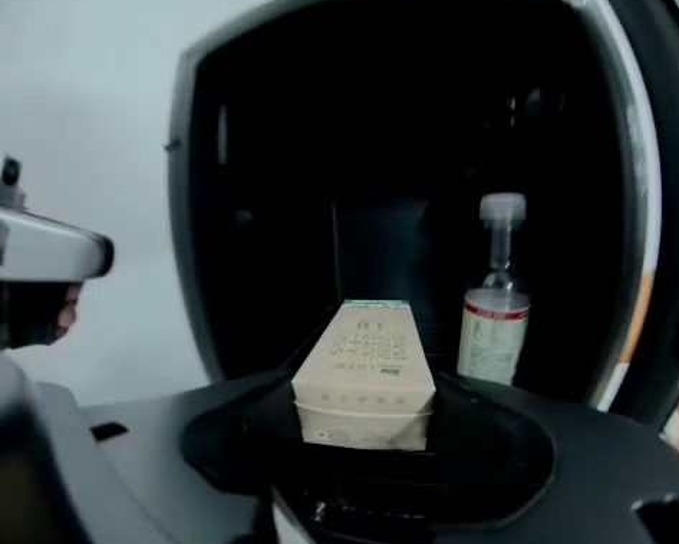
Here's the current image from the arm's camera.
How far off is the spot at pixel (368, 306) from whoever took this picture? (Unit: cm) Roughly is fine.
~14 cm
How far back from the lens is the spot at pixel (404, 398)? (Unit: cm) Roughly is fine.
~7 cm
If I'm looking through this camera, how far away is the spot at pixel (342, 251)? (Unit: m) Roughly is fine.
~0.41 m
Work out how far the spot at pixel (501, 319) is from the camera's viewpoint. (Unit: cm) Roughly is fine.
~15 cm
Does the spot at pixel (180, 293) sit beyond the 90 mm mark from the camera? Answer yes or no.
yes
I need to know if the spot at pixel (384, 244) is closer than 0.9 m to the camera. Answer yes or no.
yes
